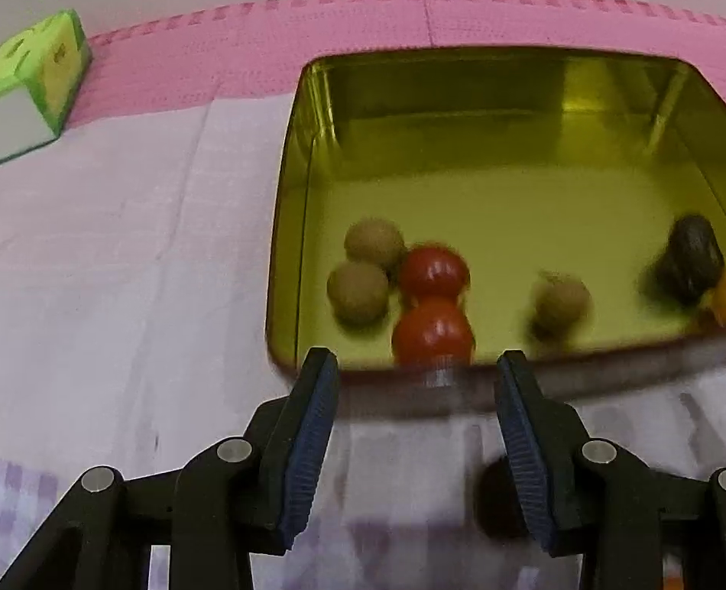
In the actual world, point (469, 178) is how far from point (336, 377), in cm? roughly 15.8 centimetres
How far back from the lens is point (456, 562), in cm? roughly 14.9 centimetres
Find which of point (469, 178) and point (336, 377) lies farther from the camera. point (469, 178)
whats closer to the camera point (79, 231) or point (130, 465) point (130, 465)
